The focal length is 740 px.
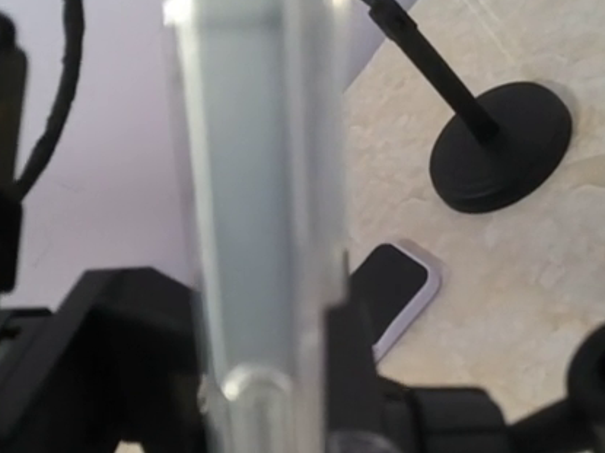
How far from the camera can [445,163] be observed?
0.550 meters

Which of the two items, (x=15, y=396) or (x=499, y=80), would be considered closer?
(x=15, y=396)

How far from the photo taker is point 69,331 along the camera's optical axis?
158 mm

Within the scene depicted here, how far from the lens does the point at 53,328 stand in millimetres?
160

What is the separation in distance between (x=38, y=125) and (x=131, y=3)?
14.3 centimetres

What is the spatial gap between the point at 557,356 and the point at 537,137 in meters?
0.167

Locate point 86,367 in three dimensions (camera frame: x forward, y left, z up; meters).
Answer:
(0.162, 0.049, -0.032)

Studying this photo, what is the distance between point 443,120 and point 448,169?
0.081 metres

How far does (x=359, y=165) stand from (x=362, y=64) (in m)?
0.192

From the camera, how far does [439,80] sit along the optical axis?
0.493 m

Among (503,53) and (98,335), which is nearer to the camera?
(98,335)

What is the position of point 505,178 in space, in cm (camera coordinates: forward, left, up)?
(50.2, -13.9, 3.3)

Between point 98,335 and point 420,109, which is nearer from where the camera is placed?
point 98,335

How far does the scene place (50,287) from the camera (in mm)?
711

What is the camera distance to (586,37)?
0.549 m

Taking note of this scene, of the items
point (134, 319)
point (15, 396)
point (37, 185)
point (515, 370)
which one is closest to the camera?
point (15, 396)

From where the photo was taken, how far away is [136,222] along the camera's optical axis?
735 mm

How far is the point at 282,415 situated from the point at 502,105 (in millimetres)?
511

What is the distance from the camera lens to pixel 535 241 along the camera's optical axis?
1.538ft

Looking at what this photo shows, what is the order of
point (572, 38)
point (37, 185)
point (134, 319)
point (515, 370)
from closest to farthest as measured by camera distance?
point (134, 319), point (515, 370), point (572, 38), point (37, 185)

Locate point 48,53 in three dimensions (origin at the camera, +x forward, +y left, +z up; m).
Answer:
(0.651, 0.230, 0.159)

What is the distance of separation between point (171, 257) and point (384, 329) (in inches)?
12.98

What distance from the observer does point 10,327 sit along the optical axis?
16.3 cm
